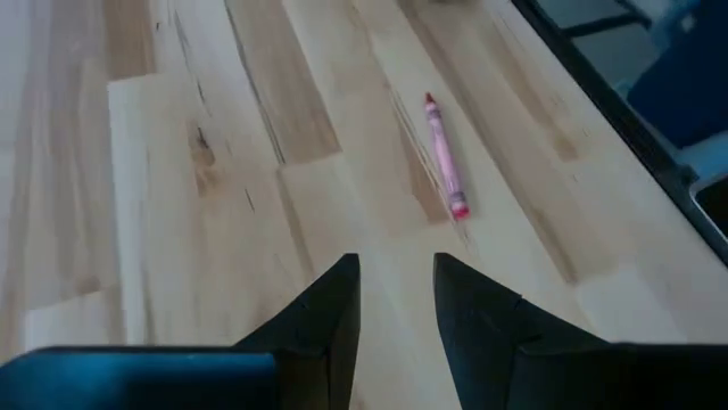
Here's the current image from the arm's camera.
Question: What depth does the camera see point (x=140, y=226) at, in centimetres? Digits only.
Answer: 20.1

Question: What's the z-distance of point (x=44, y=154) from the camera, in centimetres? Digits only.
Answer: 21.8

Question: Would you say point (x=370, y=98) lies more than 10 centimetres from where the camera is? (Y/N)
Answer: Y.

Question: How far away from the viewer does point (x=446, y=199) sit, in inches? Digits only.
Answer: 8.6

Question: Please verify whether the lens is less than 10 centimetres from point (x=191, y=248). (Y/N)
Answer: N.

